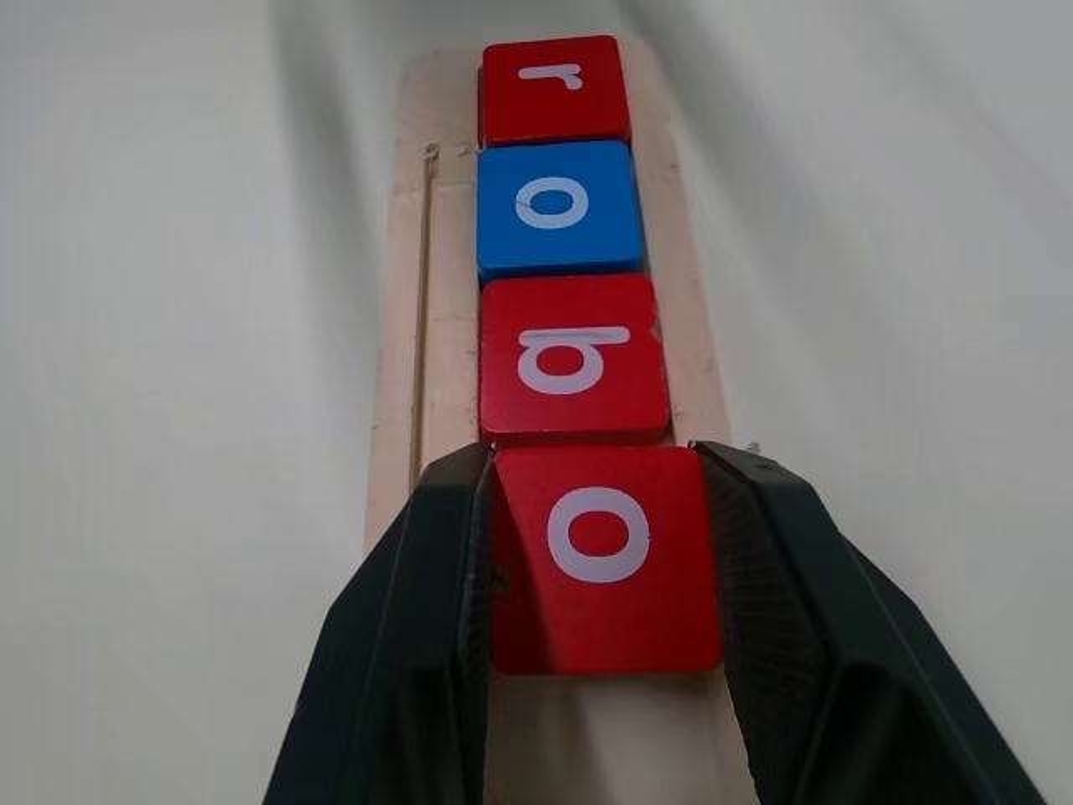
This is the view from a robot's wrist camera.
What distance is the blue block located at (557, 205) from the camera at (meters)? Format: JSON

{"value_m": 0.127}

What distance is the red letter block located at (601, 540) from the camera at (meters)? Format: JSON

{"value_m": 0.092}

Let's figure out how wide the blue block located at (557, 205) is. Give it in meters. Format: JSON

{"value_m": 0.031}

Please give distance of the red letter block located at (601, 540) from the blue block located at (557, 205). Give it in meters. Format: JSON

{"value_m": 0.067}

